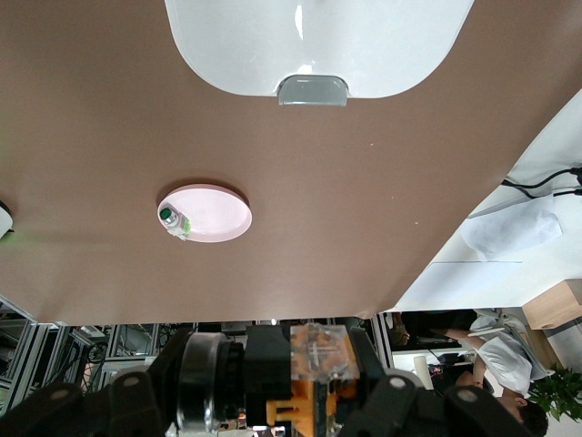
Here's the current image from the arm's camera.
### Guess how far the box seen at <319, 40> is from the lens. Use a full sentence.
The box seen at <319, 40> has a depth from the camera of 285 millimetres.

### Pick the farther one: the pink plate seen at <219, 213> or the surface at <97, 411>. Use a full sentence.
Of the two, the pink plate seen at <219, 213> and the surface at <97, 411>, the farther is the pink plate seen at <219, 213>.

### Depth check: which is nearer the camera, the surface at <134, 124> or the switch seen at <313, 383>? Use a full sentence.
Of the surface at <134, 124> and the switch seen at <313, 383>, the one in front from the camera's view is the switch seen at <313, 383>.

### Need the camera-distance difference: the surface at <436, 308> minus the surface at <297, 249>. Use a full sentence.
How much farther the surface at <436, 308> is than the surface at <297, 249> from the camera: 469 millimetres.

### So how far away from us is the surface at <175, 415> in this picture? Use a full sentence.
The z-distance from the camera to the surface at <175, 415> is 119 millimetres.

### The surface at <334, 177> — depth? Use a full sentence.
The picture puts the surface at <334, 177> at a depth of 661 millimetres.

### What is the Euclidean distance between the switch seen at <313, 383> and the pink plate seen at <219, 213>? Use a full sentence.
The 3D distance between the switch seen at <313, 383> and the pink plate seen at <219, 213> comes to 615 millimetres.

